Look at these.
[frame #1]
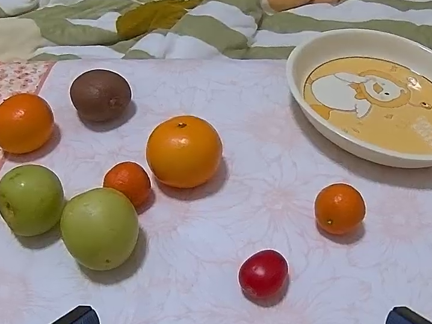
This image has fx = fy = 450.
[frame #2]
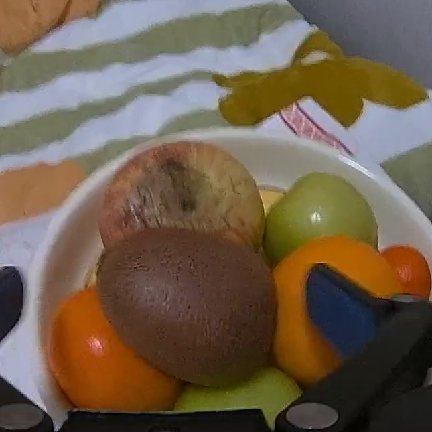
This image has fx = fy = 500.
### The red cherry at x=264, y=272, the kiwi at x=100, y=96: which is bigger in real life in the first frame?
the kiwi

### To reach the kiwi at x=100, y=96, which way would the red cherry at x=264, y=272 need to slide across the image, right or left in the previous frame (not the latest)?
left

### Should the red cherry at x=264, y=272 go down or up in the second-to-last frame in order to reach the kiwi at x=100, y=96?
up

